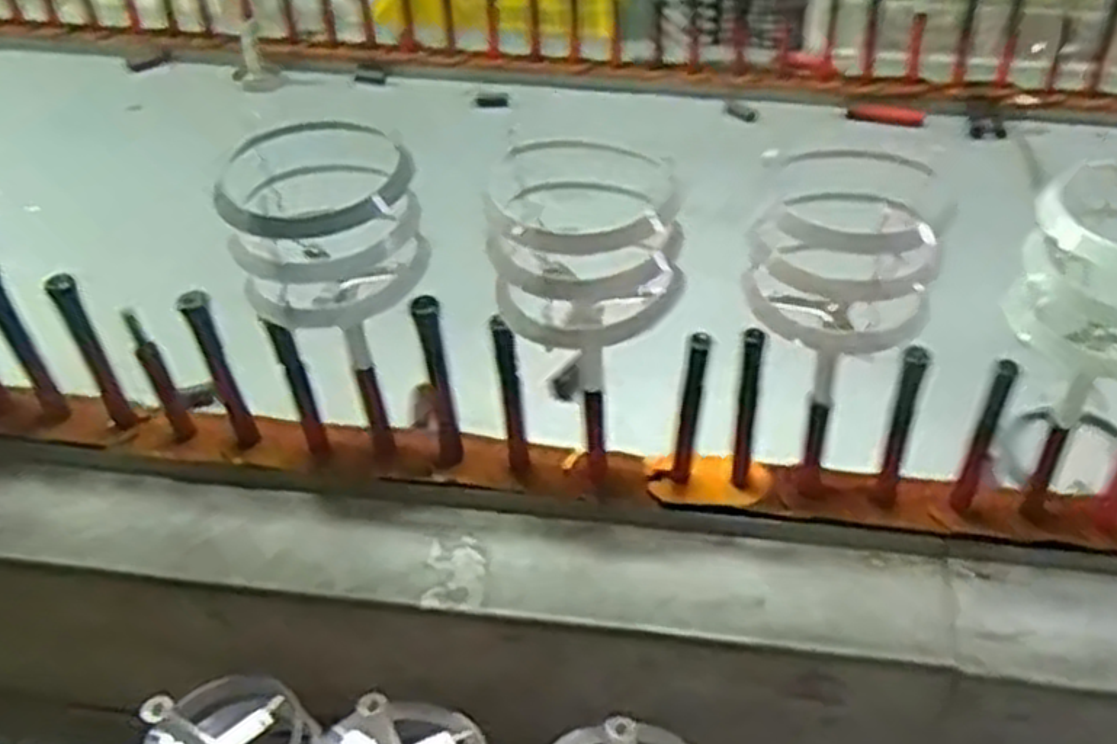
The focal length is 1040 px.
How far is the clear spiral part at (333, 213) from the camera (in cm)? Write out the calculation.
Edges: (215, 210), (420, 210)
True size ≈ 12.5 cm
Size in the image = 420 - 215 = 205 px
Depth = focal length · true size / size in the image = 1040 · 12.5 / 205 = 63.4 cm
